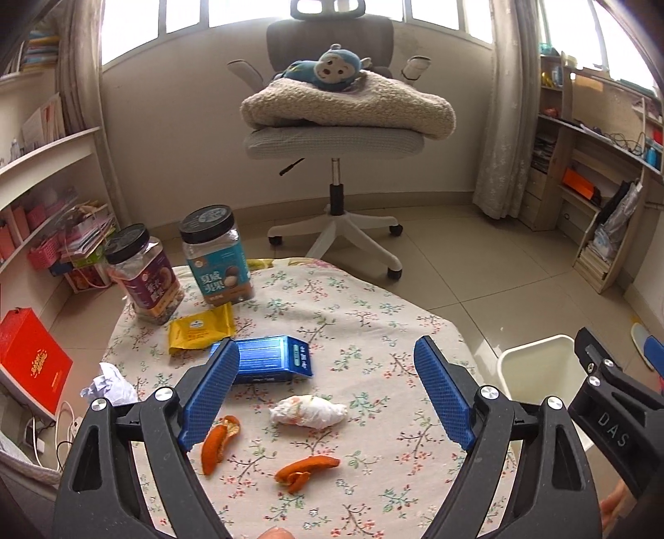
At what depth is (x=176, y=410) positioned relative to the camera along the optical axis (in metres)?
0.06

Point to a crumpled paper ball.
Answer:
[108, 384]

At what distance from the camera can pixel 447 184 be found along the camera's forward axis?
1334 millimetres

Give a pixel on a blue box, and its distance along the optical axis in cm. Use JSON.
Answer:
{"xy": [271, 356], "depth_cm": 30.5}

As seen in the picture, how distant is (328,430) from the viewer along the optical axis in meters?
0.26

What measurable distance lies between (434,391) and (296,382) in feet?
0.86

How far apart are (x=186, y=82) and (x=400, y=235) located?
1234 millimetres

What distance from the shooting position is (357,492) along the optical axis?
197 millimetres

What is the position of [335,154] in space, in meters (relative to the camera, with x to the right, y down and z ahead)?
(0.020, -0.291, 0.571)

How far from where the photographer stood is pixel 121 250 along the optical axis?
11.88 inches

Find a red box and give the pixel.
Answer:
[33, 356]

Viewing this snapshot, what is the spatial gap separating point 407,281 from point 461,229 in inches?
21.82

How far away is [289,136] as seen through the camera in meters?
0.54

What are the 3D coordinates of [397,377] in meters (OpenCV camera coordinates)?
(0.093, 0.136, 0.313)

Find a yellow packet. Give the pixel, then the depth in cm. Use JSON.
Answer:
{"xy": [200, 326], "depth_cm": 37.0}

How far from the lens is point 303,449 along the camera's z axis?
243 mm

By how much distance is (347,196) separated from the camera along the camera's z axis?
1.30 meters

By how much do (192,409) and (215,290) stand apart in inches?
14.29

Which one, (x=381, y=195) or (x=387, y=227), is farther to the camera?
(x=381, y=195)

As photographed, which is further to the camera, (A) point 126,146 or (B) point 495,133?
(B) point 495,133

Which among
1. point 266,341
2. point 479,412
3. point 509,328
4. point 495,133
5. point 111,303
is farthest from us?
point 495,133

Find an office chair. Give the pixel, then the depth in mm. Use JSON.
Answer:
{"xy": [335, 137], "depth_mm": 538}

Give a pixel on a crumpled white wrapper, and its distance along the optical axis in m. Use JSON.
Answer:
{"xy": [307, 411], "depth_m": 0.257}
